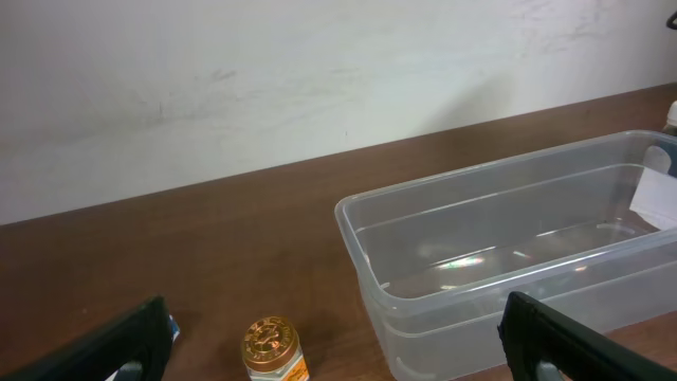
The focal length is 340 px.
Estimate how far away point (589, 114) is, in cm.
64.1
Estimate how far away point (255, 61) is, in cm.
54.5
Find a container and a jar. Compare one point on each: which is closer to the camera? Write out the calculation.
Container: at (546, 222), depth ≈ 35.7 cm
Jar: at (273, 360), depth ≈ 22.7 cm
Compare the depths: 22.7 < 35.7
Closer to the camera: jar
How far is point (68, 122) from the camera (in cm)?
52.6
